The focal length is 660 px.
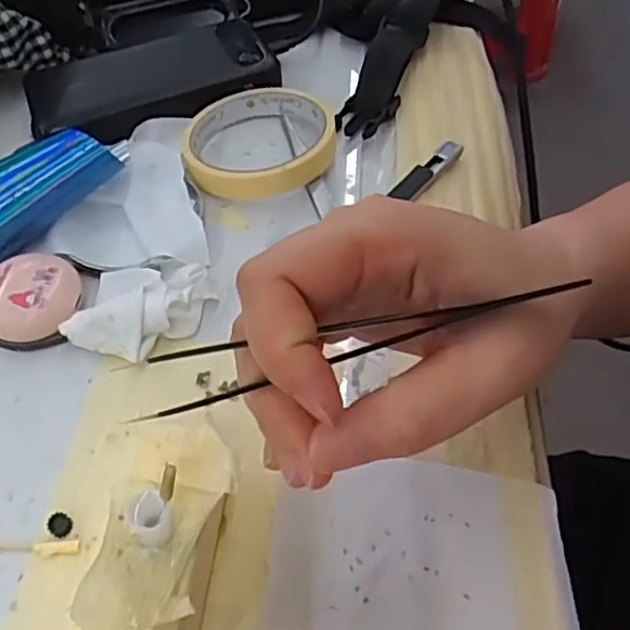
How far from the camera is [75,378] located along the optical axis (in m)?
0.29

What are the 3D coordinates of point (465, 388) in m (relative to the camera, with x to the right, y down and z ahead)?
(0.039, 0.020, 0.180)

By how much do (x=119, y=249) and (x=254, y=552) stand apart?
17.6cm

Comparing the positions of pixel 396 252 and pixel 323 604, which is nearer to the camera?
pixel 396 252

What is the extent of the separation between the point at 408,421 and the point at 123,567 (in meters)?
0.11

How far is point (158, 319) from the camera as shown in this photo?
29.7 cm

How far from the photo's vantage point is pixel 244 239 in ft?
1.15

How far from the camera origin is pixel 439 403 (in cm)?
17.6

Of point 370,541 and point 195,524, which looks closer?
point 195,524

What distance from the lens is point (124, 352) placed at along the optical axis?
29.4 cm

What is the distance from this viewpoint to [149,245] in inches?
13.47

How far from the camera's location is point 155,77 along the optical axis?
15.97 inches

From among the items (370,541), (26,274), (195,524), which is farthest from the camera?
(26,274)

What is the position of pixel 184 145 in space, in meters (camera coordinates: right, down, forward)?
(-0.076, -0.097, 0.373)

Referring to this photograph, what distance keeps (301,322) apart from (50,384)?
6.87 inches

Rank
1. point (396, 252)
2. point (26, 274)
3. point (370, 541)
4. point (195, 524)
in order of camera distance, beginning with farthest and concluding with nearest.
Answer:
point (26, 274) → point (370, 541) → point (195, 524) → point (396, 252)

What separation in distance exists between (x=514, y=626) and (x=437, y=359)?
11.3 cm

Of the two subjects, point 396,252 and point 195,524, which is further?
point 195,524

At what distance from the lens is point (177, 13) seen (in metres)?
0.48

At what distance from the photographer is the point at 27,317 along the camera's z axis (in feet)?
0.96

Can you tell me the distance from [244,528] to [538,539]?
11.0 cm

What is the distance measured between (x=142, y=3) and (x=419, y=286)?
391 mm

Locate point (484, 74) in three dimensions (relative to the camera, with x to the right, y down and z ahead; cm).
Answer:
(11.2, -16.3, 46.0)
